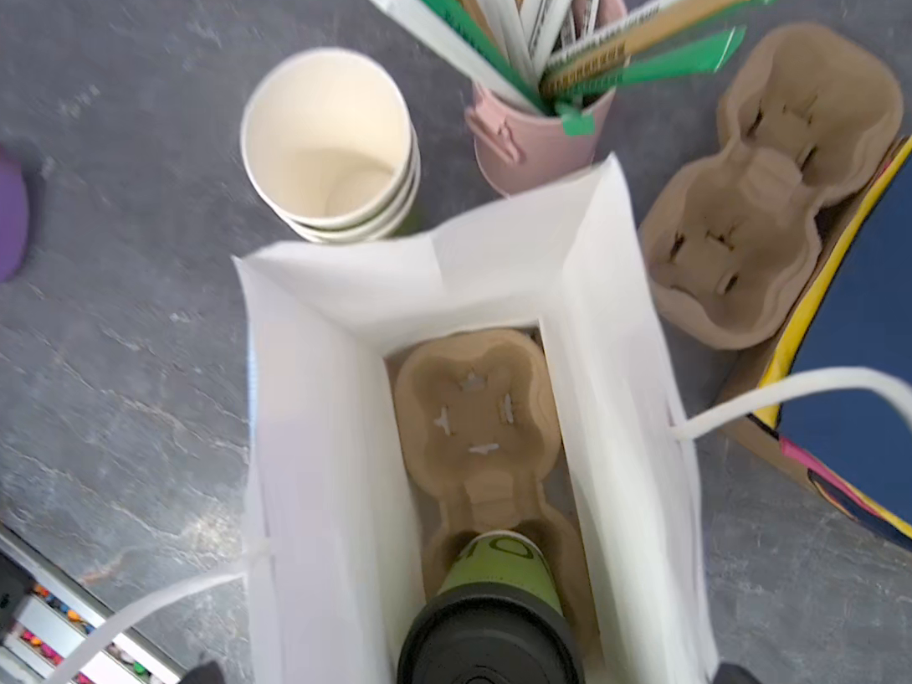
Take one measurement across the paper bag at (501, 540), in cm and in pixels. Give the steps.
Physical size ~ 12.1 cm
Opposite edges: (254, 562), (699, 524)
Size in the image = sqrt((699 - 254)**2 + (562 - 524)**2) = 447 px
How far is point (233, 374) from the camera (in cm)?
43.0
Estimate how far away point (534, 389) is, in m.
0.372
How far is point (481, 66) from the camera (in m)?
0.300
